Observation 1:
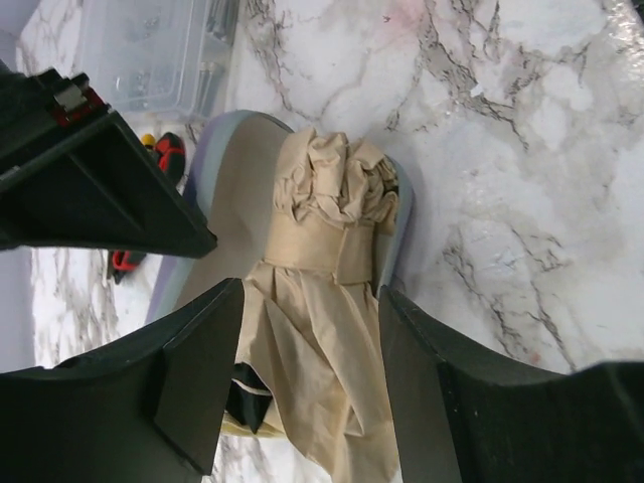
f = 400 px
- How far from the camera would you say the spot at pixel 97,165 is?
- 16.7 cm
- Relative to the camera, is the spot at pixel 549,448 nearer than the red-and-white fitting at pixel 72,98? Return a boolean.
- True
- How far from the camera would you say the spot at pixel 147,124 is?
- 39.8 cm
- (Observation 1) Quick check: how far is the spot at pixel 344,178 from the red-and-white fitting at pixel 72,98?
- 11.8 cm
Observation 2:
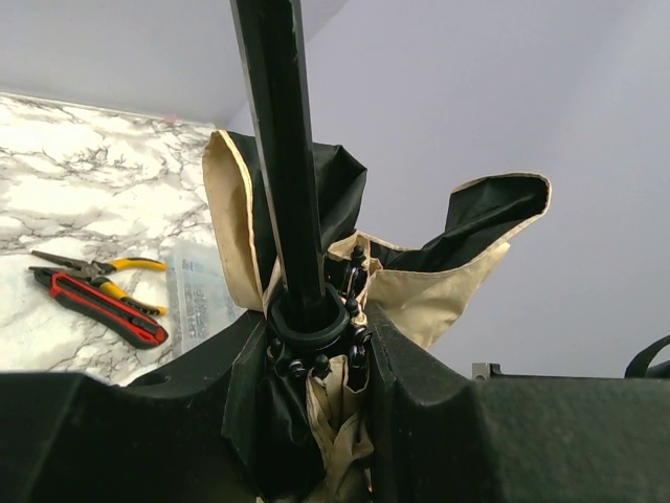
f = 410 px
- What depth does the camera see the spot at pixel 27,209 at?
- 47.9 cm
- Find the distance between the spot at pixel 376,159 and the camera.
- 79.9 cm
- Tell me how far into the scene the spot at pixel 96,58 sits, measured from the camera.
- 57.6 cm
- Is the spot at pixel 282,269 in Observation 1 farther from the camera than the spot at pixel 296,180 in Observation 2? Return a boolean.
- True
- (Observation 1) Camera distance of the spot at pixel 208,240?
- 19.3 cm
